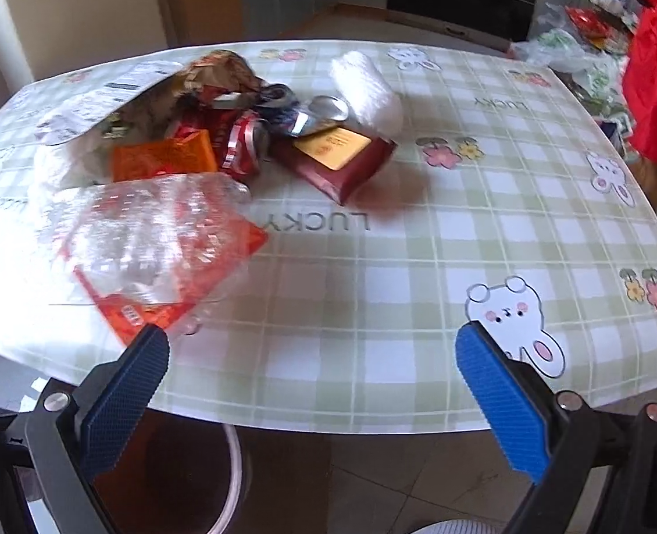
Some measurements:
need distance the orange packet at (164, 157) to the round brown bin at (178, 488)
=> Around 45.6 centimetres.
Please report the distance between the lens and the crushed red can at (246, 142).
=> Around 30.6 centimetres.
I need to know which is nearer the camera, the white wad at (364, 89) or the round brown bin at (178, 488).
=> The white wad.
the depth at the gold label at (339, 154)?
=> Around 31.5 centimetres.
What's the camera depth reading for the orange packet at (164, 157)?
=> Around 29.7 centimetres.
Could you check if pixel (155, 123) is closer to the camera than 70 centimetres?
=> Yes.
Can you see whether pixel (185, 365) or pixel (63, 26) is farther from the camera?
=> Pixel (63, 26).
